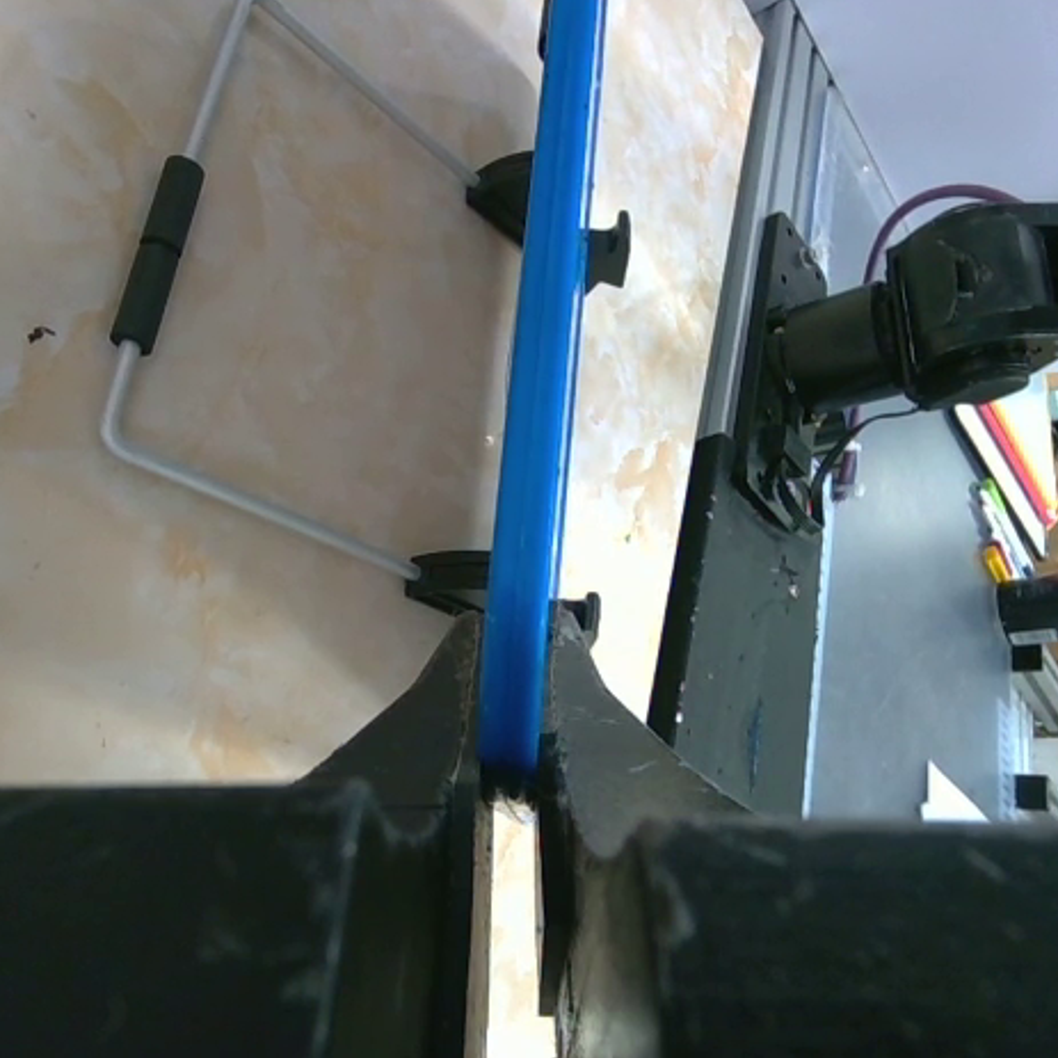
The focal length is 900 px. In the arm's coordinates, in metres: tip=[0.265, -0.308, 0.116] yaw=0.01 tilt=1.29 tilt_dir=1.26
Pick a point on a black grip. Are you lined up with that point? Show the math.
Black grip: at (181, 181)
Spot straight below the gripper: (218, 676)
Gap right in the image ≈ -0.027 m
Gap up in the image ≈ 0.118 m
Image right, in the arm's axes = (cos(yaw), sin(yaw)) = (cos(0.01), sin(0.01)) = (1.000, 0.010)
Image up, in the arm's axes = (-sin(yaw), cos(yaw)) = (-0.010, 1.000)
Move = gap right * image right + gap up * image up = -0.027 * (1.000, 0.010) + 0.118 * (-0.010, 1.000) = (-0.028, 0.118) m
Target = tip + move = (0.265, -0.308) + (-0.028, 0.118) = (0.237, -0.190) m
Length of the move = sqrt((-0.028)^2 + 0.118^2) = 0.121 m
Lined up (within 0.02 m)? 0.121 >= 0.02, so no
